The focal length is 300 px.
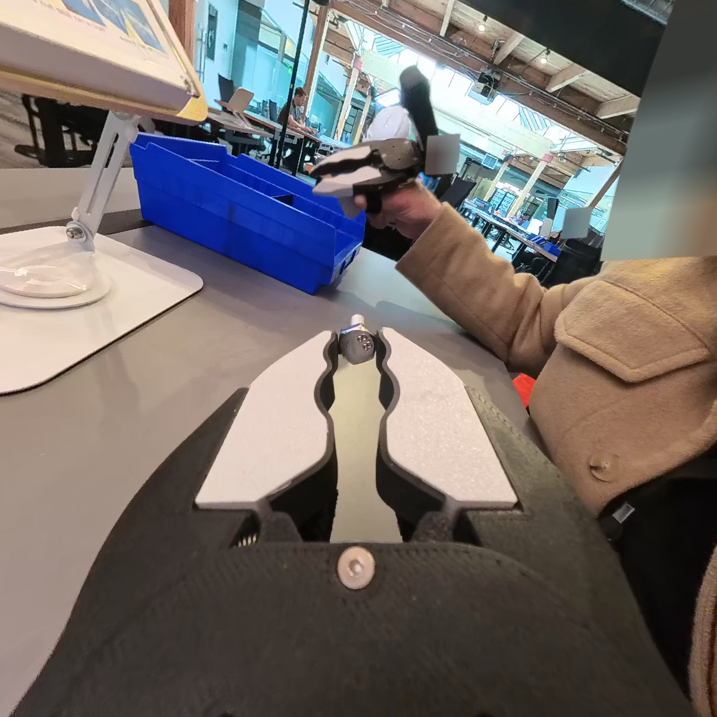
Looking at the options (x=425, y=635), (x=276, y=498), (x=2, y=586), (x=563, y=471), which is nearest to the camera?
(x=425, y=635)

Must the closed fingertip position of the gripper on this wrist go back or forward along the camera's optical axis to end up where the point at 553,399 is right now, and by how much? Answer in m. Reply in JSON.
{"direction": "forward", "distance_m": 0.181}

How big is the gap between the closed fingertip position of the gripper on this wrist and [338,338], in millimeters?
13

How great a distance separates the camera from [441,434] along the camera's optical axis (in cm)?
7.8

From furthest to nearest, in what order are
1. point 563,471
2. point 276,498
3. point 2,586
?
point 563,471, point 2,586, point 276,498

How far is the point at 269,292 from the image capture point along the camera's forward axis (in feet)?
1.299

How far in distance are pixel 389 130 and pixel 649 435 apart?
169.0cm

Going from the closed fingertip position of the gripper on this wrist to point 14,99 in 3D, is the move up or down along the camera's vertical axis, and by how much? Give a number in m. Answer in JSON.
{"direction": "up", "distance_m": 2.733}

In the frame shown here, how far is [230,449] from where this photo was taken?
0.073 metres

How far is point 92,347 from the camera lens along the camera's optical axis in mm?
227

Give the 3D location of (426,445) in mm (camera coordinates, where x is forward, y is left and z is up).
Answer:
(75, -17, -22)

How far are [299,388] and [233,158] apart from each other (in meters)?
0.613

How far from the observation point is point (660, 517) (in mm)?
207

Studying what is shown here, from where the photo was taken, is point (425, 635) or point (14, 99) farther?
point (14, 99)

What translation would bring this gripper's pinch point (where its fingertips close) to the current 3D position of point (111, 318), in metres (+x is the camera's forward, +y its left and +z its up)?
(0.114, 0.210, 0.024)

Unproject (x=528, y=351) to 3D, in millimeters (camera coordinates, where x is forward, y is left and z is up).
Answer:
(461, -261, 11)

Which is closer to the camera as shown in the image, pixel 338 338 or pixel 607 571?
pixel 607 571

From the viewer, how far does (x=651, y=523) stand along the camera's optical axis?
0.211 metres

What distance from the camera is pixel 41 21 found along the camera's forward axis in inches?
5.98

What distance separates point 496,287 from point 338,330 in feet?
0.846

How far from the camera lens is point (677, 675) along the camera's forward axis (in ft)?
0.579

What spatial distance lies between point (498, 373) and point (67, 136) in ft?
13.187

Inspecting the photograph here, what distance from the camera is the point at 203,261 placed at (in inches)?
15.61

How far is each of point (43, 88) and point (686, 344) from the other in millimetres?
459

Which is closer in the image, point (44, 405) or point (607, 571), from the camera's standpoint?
point (607, 571)

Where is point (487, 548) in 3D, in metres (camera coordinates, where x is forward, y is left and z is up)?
(0.055, -0.023, -0.035)
